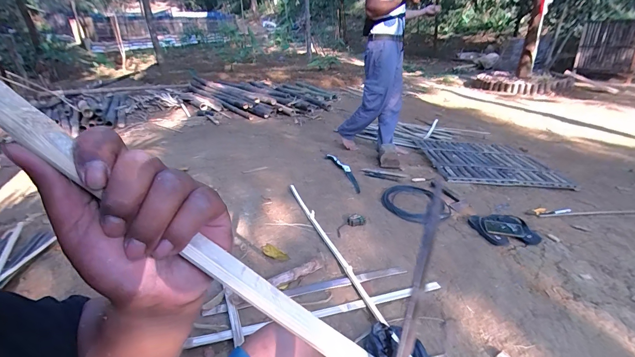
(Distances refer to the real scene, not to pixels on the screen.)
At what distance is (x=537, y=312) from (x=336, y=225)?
2.846ft

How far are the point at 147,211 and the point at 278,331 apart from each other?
1.125 feet

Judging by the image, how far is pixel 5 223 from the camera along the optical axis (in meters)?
1.69

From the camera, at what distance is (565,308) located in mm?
1134

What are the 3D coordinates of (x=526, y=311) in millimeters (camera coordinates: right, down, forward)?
(734, 468, 1106)

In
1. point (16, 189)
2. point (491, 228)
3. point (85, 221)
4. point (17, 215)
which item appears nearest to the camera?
point (85, 221)

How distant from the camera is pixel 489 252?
4.573ft

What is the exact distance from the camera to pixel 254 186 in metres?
2.00

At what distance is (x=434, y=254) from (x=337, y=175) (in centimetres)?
89.5

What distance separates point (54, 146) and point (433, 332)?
1116mm

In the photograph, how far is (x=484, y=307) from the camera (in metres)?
1.13

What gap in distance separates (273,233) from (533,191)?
1693mm

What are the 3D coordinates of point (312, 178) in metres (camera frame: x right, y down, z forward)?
(-0.036, 0.002, 2.082)

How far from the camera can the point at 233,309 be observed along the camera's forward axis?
108.8cm

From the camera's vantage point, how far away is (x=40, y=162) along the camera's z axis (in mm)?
171

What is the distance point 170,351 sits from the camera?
0.25m

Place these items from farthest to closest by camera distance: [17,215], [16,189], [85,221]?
[16,189] > [17,215] > [85,221]

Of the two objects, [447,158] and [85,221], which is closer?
[85,221]

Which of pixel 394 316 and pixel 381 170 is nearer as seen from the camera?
pixel 394 316

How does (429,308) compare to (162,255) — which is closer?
(162,255)

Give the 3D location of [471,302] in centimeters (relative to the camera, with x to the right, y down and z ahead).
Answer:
(56.2, 45.1, 114.7)

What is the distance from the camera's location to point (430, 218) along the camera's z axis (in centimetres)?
164.2

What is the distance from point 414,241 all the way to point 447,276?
0.760 ft
